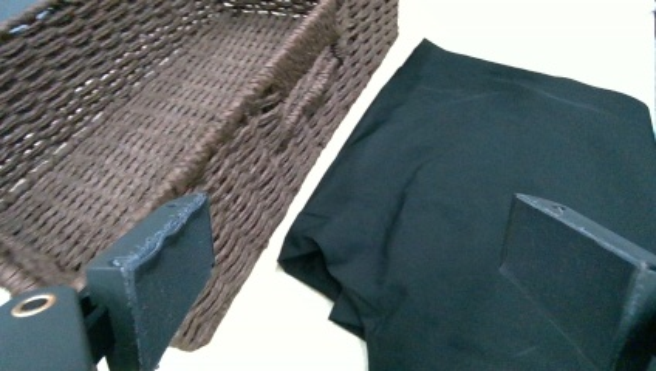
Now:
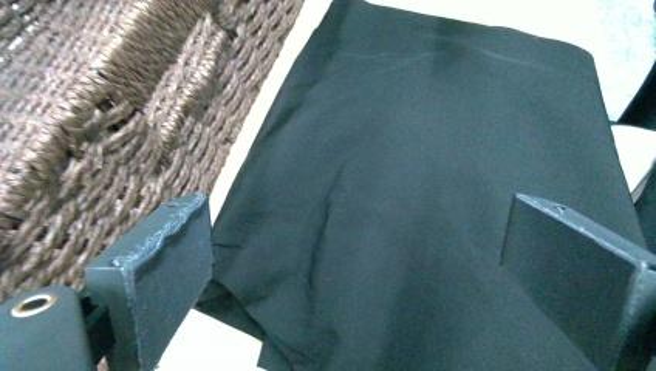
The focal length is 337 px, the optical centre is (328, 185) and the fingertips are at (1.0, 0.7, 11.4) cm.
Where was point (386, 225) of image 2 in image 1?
[452, 215]
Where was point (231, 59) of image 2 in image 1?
[335, 81]
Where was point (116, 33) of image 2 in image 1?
[282, 47]
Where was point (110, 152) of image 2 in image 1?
[260, 125]
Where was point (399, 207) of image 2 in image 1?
[464, 203]
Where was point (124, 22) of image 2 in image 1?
[287, 40]
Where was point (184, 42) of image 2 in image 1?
[315, 60]
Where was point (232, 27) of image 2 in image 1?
[342, 56]
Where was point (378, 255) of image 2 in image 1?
[443, 238]
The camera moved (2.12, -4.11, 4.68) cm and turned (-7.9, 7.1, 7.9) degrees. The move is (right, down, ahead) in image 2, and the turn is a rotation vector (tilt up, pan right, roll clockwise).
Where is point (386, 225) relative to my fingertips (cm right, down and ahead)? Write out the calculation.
Same point in image 1: (452, 215)
Lens distortion: small
Without the rotation = (452, 215) rotated by (7.9, -7.1, -7.9) degrees = (406, 154)
Parallax in y = 154 − 225 = -71 px
Pixels from centre = 154 − 185 = -31 px
Depth = (focal length × move down − pixels from centre × move ahead) ÷ parallax = (337 × (-4.11) − (-31) × 4.68) ÷ (-71) = (-1385.07 − (-145.08)) ÷ (-71) = -1239.99 ÷ (-71) = 17.5 cm
Right of the camera = (x − centre x) × depth ÷ focal length = (386 − 328) × 17.5 ÷ 337 = 3.0 cm
Down from the camera = (y − centre y) × depth ÷ focal length = (225 − 185) × 17.5 ÷ 337 = 2.1 cm
Offset = (right, down, depth) − fingertips = (3.0, 2.1, 17.5) − (1.0, 0.7, 11.4) = (2.0, 1.4, 6.1) cm
Would the fingertips close on that exact spot? no
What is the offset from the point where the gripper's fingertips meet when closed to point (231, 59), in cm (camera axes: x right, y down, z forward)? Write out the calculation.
Same point in image 1: (335, 81)
Lens distortion: small
Without the rotation = (335, 81) rotated by (7.9, -7.1, -7.9) degrees = (274, 30)
Parallax in x = 274 − 231 = 43 px
Pixels from centre = 274 − 328 = -54 px
Depth = (focal length × move right − pixels from centre × move ahead) ÷ parallax = (337 × 2.12 − (-54) × 4.68) ÷ 43 = (714.44 − (-252.72)) ÷ 43 = 967.16 ÷ 43 = 22.5 cm
Right of the camera = (x − centre x) × depth ÷ focal length = (231 − 328) × 22.5 ÷ 337 = -6.5 cm
Down from the camera = (y − centre y) × depth ÷ focal length = (59 − 185) × 22.5 ÷ 337 = -8.4 cm
Offset = (right, down, depth) − fingertips = (-6.5, -8.4, 22.5) − (1.0, 0.7, 11.4) = (-7.5, -9.1, 11.1) cm
Would the fingertips close on that exact spot? no
